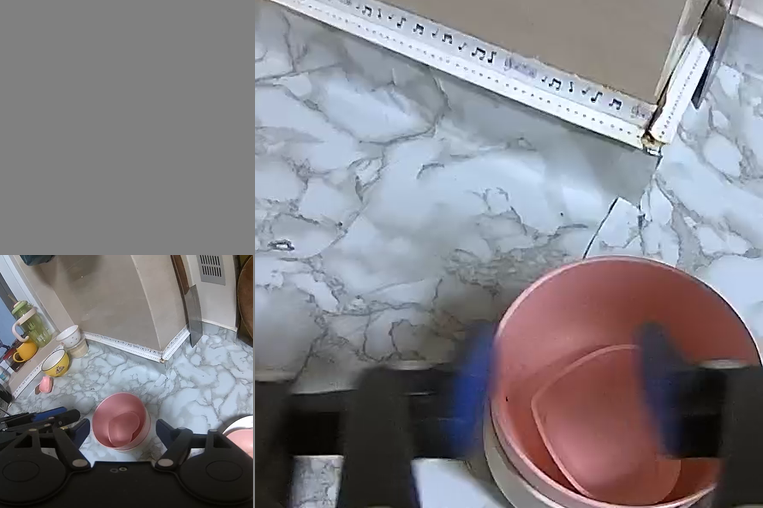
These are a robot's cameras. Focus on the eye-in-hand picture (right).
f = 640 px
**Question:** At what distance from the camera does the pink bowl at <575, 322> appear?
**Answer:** approx. 28 cm

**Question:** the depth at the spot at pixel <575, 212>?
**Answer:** approx. 42 cm

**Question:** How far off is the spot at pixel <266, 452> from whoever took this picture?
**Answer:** approx. 8 cm

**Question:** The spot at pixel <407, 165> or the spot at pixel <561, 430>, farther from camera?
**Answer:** the spot at pixel <407, 165>

